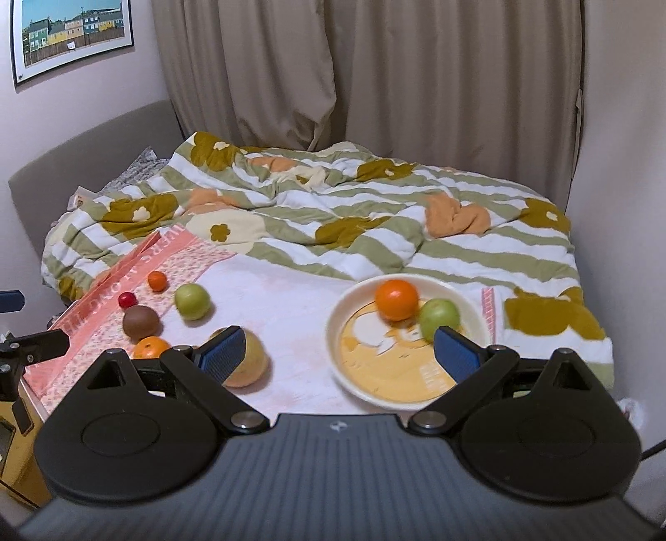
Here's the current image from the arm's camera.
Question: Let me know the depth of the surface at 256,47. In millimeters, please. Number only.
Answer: 1194

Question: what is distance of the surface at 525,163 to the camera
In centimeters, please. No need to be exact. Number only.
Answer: 122

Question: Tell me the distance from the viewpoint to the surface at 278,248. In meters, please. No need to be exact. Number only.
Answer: 0.86

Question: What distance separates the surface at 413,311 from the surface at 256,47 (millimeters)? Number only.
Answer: 1416

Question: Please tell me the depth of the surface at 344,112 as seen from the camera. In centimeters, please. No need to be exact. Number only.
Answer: 138

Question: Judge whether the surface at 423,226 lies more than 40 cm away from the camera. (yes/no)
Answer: Yes.

